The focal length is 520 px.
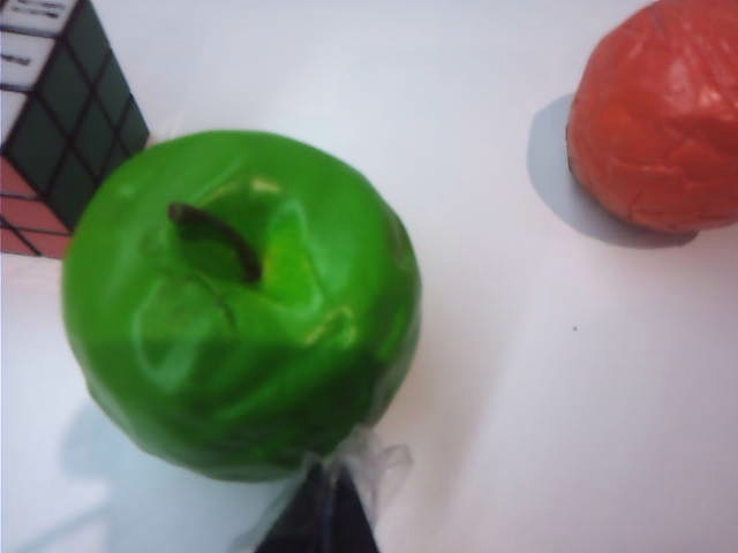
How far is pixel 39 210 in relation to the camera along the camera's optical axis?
14.1 centimetres

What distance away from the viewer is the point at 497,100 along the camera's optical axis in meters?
0.217

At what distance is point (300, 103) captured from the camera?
0.207m

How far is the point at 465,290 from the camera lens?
0.179 meters

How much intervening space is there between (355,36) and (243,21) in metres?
0.047

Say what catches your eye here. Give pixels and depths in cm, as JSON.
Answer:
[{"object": "orange-red wrinkled fruit", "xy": [659, 115], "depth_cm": 14.5}, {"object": "glossy green apple", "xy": [242, 301], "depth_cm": 9.7}]

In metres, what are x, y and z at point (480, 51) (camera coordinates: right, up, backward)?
(0.044, 0.098, -0.228)

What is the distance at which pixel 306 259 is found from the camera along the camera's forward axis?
0.102m

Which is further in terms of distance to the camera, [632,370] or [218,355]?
[632,370]

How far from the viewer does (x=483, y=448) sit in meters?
0.158

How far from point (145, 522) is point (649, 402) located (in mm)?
154

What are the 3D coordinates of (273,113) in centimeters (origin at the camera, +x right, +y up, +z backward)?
(-4.1, 6.4, -20.3)

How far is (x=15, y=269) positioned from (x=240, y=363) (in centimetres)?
12.0

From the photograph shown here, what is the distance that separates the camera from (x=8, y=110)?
0.124m

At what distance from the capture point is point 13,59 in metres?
0.130

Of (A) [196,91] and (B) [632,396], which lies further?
(A) [196,91]

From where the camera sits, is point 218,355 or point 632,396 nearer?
point 218,355

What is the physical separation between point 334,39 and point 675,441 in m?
0.197
